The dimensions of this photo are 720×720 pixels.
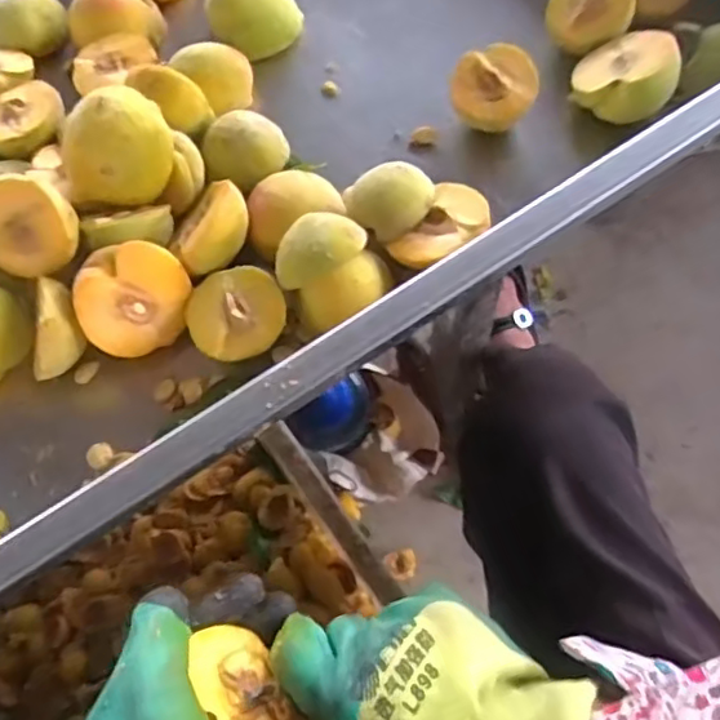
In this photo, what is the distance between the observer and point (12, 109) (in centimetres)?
47.9

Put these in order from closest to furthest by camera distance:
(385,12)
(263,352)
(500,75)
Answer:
(263,352) → (500,75) → (385,12)

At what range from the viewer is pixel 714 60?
0.468 meters

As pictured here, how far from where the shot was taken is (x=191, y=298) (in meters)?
0.427

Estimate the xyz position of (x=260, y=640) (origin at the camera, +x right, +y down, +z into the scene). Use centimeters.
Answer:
(-4.8, 13.6, 34.8)

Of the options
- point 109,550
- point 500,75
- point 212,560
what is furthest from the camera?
point 109,550

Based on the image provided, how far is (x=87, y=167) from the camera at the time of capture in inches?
16.59

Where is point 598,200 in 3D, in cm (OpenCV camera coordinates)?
(13.3, -8.9, 40.0)

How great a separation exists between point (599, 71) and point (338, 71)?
178 mm

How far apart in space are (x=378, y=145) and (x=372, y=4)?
0.124 m

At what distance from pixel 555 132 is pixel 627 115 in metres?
0.052

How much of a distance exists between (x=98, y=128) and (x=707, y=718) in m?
0.411

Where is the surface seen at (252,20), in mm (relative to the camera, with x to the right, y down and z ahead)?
(-76, -239, 505)

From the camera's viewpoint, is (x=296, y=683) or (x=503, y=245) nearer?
(x=296, y=683)

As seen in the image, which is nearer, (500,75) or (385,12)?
(500,75)

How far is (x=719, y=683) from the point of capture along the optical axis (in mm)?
281

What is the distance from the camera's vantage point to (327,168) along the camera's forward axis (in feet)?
1.558

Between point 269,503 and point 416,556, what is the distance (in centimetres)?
22.1

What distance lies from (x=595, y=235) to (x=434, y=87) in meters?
0.521

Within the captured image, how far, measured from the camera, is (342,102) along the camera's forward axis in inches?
19.91

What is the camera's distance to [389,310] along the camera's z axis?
38.1 cm

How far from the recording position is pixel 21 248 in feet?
1.362
